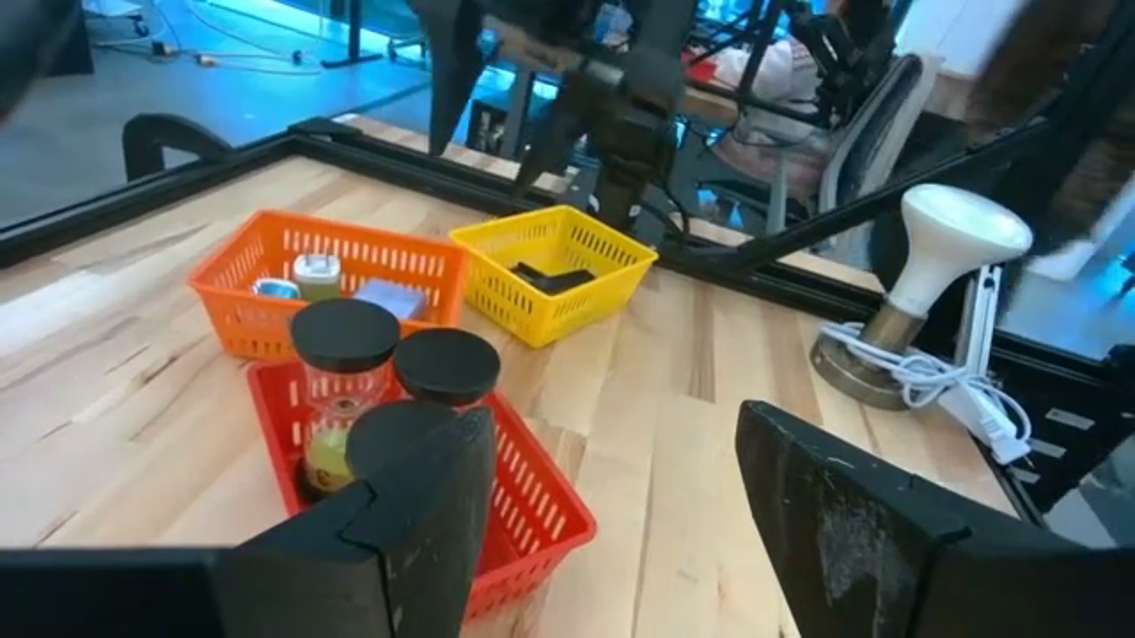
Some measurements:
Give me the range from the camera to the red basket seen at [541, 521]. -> 27.2 cm.
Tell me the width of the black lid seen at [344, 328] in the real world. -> 4.3 cm.
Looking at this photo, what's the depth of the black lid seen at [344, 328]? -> 24.7 cm.
